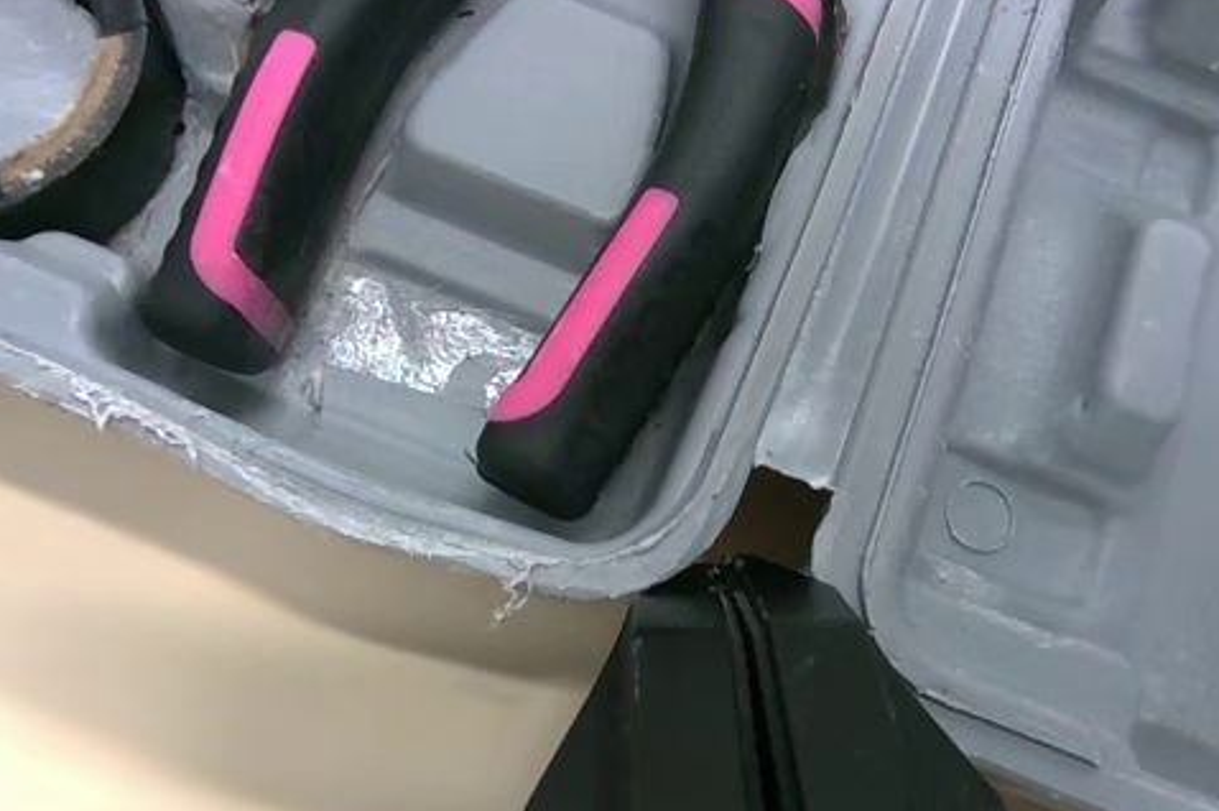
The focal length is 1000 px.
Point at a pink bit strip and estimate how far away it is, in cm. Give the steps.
Pixel: (552, 371)
Opposite edges: (514, 419), (672, 193)
Apparent size = √((672 - 514)² + (419 - 193)²) = 276 px
Real size ≈ 2.6 cm
Distance = focal length · real size / apparent size = 1000 · 2.6 / 276 = 9.4 cm
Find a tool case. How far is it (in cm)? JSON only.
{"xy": [1105, 299], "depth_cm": 11.3}
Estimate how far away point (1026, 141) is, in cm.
10.4
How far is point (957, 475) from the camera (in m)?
0.107
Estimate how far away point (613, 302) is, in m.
0.090
